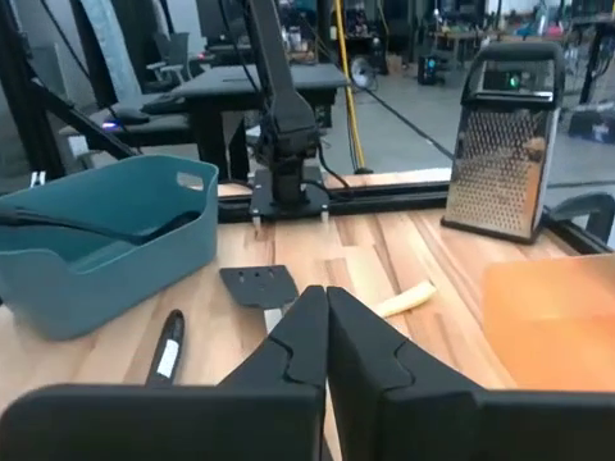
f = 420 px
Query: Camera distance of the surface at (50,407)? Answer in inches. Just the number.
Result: 1.3
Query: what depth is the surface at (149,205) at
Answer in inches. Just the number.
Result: 24.1
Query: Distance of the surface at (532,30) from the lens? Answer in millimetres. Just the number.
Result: 4930
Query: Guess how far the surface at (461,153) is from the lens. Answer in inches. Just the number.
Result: 22.8
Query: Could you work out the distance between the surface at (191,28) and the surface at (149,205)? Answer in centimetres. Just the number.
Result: 521.7
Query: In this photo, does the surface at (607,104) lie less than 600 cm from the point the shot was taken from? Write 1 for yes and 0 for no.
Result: 1
